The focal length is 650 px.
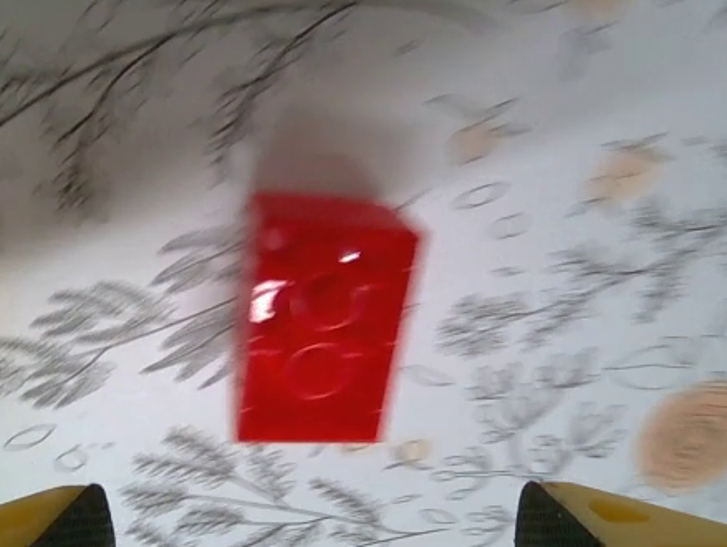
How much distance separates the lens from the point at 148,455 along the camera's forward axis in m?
0.152

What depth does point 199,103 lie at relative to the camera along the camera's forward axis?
0.125 meters

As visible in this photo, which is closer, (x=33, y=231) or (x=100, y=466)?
(x=33, y=231)

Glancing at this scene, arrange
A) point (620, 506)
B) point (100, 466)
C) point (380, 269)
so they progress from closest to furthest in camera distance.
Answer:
point (620, 506), point (380, 269), point (100, 466)

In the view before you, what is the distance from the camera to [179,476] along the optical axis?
0.513ft

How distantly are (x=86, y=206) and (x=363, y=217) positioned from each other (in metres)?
0.056

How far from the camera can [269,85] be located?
0.127m

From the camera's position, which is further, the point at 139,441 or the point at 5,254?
the point at 139,441

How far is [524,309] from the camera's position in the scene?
6.47 inches

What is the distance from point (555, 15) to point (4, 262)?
0.410 ft

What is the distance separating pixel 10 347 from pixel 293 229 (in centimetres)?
7.0

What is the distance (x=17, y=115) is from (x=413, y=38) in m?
0.079

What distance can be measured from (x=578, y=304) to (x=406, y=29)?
8.2cm

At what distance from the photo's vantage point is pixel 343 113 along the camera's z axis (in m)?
0.133

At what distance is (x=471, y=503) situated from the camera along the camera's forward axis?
0.607ft

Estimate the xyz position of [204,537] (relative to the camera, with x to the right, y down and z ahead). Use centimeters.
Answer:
(-4.2, 6.9, 16.5)

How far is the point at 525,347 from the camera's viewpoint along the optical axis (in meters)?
0.169

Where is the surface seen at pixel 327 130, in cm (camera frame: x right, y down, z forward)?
(-0.8, -3.0, 13.4)

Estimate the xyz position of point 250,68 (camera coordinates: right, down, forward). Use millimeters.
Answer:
(-22, -40, 125)

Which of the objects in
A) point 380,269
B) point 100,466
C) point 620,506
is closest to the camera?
point 620,506

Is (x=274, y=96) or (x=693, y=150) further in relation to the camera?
(x=693, y=150)

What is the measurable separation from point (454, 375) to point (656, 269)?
2.28 inches

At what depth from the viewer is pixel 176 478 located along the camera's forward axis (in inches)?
6.15
